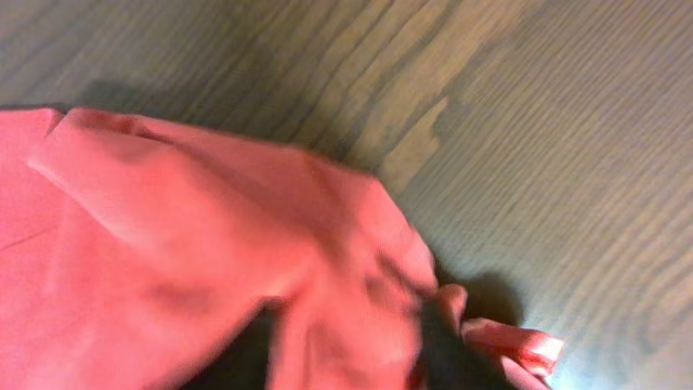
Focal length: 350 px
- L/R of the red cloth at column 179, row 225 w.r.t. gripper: left
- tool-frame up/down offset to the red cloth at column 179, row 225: down 2.2 centimeters
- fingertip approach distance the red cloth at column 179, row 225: 8.9 centimeters
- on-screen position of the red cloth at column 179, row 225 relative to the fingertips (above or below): above
